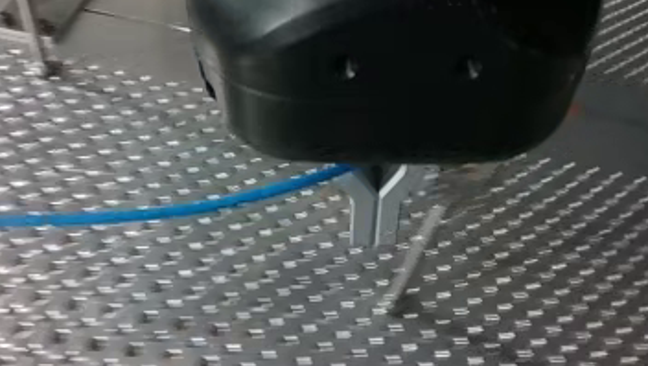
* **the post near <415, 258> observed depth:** 30.6 cm.
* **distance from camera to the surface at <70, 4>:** 47.6 cm.
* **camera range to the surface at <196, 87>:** 44.0 cm.
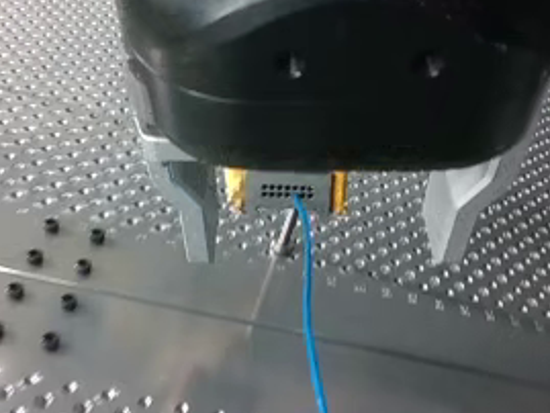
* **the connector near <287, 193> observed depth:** 32.2 cm.
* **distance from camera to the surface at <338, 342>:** 40.0 cm.
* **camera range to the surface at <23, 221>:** 41.4 cm.
